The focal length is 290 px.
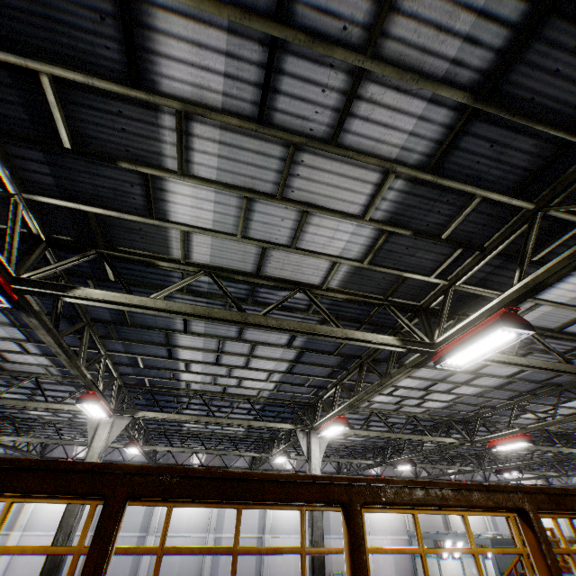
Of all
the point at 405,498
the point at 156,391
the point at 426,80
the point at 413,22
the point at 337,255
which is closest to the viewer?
the point at 405,498

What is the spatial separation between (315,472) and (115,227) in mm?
10496

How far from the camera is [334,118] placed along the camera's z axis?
11.5ft

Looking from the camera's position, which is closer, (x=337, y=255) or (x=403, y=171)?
(x=403, y=171)

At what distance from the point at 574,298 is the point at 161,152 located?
27.9ft

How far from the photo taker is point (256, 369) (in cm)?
959

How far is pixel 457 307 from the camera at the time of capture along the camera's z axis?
21.6 feet

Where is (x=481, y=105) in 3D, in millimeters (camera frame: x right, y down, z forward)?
(2219, -2085, 3295)

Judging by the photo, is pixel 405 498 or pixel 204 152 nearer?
pixel 405 498

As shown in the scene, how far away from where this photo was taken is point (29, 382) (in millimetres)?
11227

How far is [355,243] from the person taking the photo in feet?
16.8

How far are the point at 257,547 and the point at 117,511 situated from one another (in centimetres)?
418

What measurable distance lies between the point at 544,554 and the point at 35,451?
95.6ft

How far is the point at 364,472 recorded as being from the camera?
2542 centimetres

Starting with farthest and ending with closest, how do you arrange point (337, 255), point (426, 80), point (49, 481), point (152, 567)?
point (152, 567) > point (337, 255) > point (426, 80) > point (49, 481)

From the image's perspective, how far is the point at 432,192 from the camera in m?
4.27

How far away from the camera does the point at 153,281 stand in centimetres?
607

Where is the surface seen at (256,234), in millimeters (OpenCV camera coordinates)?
(-553, -928, 4988)

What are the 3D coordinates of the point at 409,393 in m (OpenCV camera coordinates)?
(4.78, 4.15, 11.30)

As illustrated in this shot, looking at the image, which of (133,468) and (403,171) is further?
(403,171)

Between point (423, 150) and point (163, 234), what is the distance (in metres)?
4.24

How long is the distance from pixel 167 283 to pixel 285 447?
40.7 ft

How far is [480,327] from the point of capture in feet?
15.8
